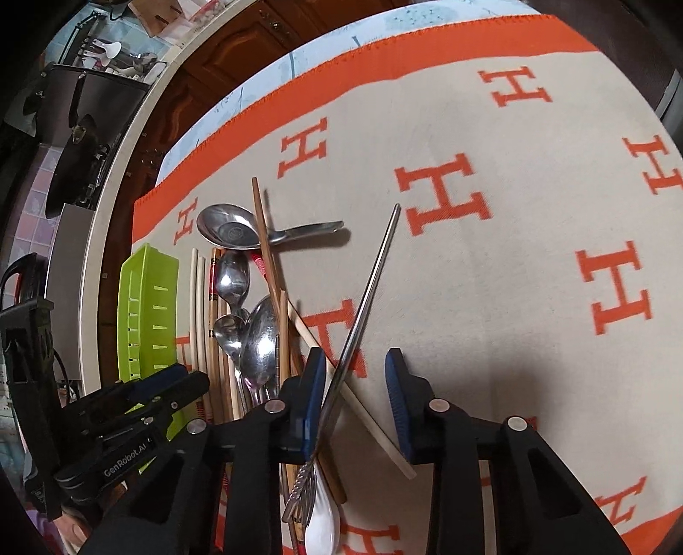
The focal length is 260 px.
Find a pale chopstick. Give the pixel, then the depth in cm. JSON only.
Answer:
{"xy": [372, 423], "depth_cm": 13.2}

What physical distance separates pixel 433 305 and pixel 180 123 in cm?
82.7

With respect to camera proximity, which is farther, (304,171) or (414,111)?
(304,171)

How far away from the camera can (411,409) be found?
8.2cm

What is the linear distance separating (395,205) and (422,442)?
0.12 m

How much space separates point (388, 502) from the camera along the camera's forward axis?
0.12m

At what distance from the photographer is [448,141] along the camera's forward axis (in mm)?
134

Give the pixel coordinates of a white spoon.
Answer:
(322, 525)

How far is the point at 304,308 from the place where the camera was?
0.529 feet

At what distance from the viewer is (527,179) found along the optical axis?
112 mm

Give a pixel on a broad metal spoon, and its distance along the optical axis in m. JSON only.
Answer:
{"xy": [226, 226], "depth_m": 0.179}

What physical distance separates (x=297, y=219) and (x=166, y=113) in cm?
73.1

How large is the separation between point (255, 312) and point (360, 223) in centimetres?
9.3

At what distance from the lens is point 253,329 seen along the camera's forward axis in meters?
0.17

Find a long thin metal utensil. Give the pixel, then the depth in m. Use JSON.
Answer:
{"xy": [367, 290], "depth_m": 0.143}

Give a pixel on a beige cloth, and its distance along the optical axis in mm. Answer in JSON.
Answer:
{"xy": [512, 278], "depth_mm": 113}

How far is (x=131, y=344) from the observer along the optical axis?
255mm

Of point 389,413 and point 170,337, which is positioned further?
point 170,337

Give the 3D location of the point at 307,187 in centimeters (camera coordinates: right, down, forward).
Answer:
(-3.2, -7.5, 17.4)

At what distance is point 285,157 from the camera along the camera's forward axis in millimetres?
189

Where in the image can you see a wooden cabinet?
(239, 47)

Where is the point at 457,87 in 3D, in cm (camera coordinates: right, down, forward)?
(7.4, -14.7, 13.3)
